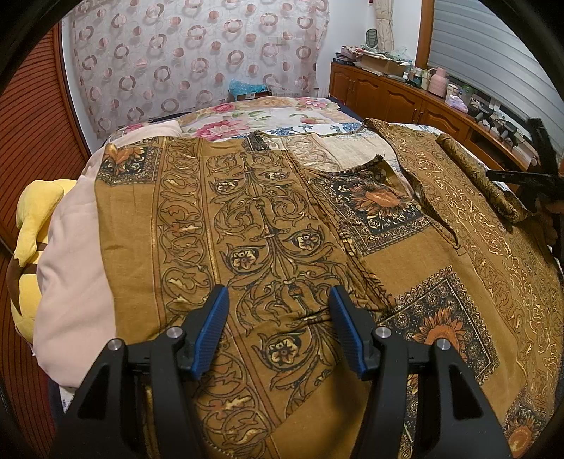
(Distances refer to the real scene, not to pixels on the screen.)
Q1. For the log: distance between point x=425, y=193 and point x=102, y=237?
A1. 10.9 inches

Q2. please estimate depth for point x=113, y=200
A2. Maybe 4.9 inches.

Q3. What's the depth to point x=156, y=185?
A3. Close to 5.7 inches.

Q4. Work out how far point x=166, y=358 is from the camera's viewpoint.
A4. Approximately 2.3 inches.

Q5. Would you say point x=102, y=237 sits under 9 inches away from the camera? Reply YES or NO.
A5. YES

